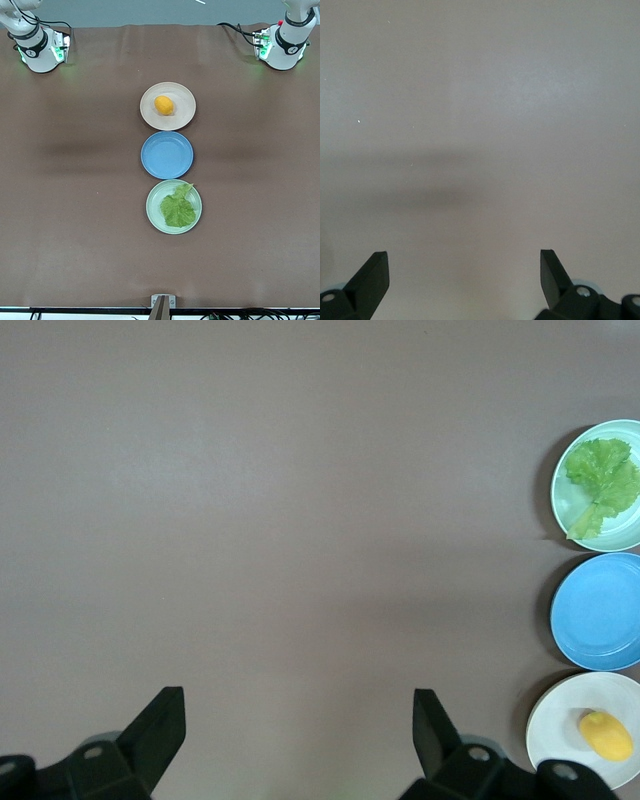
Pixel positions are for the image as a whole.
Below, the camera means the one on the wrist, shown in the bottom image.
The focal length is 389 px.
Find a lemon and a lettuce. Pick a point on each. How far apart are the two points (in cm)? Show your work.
Lemon: pixel (606, 735), depth ≈ 61.1 cm
Lettuce: pixel (601, 475), depth ≈ 58.0 cm
Gap across the image ≈ 40.7 cm
Depth gap = 61.1 − 58.0 = 3.1 cm
Distance = √(gap across the image² + depth gap²) = √(40.7² + 3.1²) = 40.8 cm
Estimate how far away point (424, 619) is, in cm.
63.4
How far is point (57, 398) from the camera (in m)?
0.566
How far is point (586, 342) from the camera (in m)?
0.576
